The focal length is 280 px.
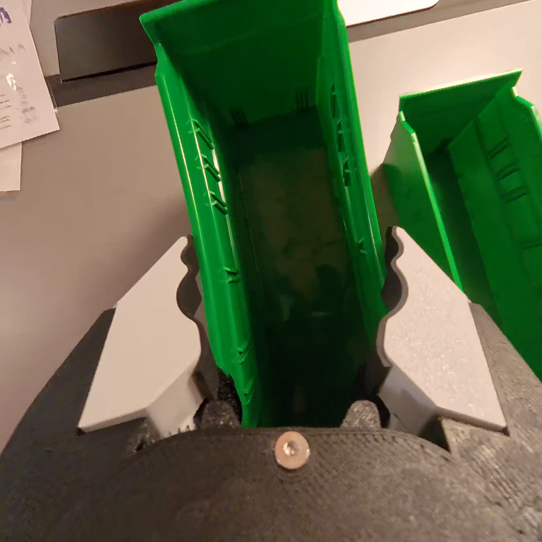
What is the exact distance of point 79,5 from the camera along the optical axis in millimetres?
386

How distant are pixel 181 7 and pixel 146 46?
0.290 meters

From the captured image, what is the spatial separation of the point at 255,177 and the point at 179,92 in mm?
90

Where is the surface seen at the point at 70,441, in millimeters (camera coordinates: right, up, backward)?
(-39, -33, -60)

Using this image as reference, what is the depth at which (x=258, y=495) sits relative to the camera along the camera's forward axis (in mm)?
47

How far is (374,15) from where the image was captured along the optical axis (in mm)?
338

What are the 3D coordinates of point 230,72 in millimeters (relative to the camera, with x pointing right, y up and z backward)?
(-27, 139, -194)

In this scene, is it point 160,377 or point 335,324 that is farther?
point 335,324

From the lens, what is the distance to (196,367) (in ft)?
0.236

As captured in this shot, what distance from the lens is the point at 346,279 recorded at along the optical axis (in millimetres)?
231

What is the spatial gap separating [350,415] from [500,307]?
323 mm

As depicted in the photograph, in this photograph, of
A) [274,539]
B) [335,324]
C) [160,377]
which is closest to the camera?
[274,539]

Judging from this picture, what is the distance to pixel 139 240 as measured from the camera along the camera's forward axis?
13.56 inches

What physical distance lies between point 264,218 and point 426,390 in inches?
7.76

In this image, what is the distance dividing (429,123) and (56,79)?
1.509 feet

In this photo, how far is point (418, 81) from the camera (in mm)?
327

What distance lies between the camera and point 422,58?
1.080ft

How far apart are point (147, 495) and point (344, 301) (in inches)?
7.84

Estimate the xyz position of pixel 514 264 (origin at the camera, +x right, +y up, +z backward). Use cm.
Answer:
(23.9, 0.7, -25.7)

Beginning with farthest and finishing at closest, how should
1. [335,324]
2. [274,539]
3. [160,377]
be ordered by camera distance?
[335,324] > [160,377] > [274,539]

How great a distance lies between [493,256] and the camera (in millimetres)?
281

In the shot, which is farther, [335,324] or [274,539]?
[335,324]
